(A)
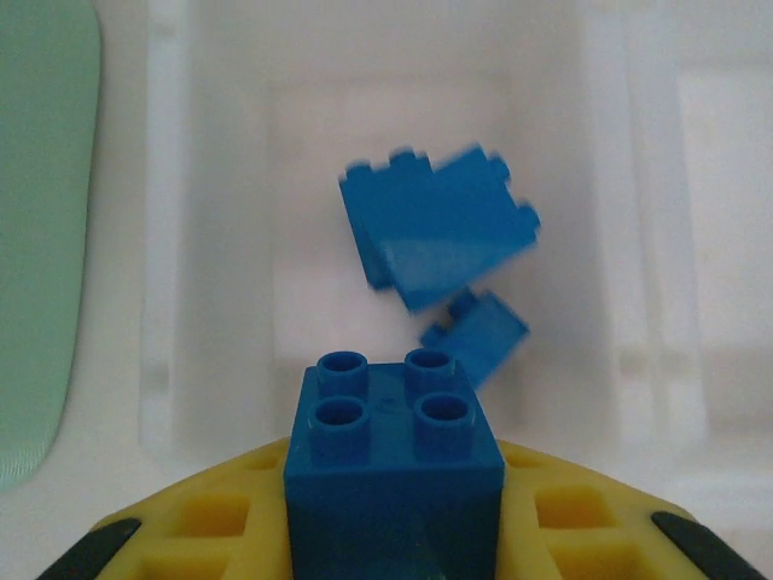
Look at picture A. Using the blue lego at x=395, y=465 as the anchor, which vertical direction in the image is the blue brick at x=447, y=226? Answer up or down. Up.
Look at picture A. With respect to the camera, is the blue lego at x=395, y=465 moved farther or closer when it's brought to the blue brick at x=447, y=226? Farther.
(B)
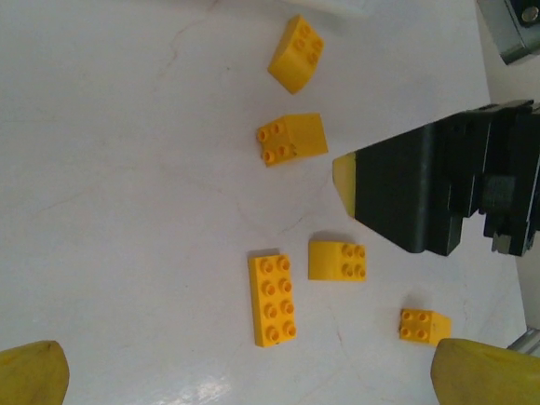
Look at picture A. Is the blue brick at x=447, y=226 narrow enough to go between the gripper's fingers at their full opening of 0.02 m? No.
